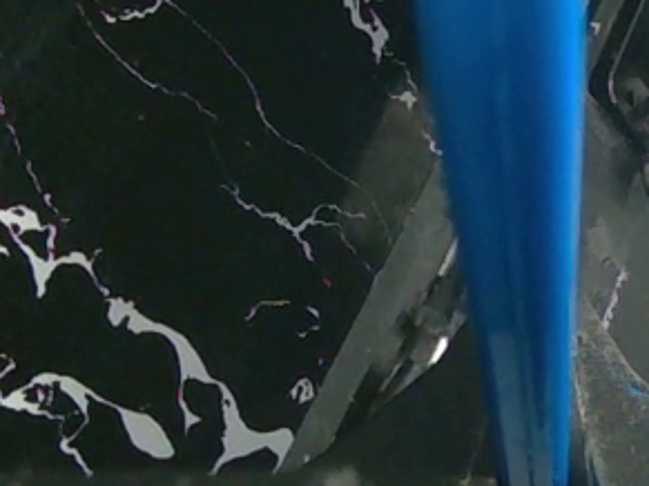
depth check: pixel (444, 422) vs pixel (215, 342), which is farther
pixel (215, 342)
Pixel (333, 92) is how far from the camera, in millimetres? Roughly is fine.
about 264mm
How far do you reckon pixel (215, 342) is from pixel (333, 368), in millimetres? Roughly is fine.
about 37mm
Can you tell if pixel (237, 442) is more than 100mm away from the camera? True or false?
true
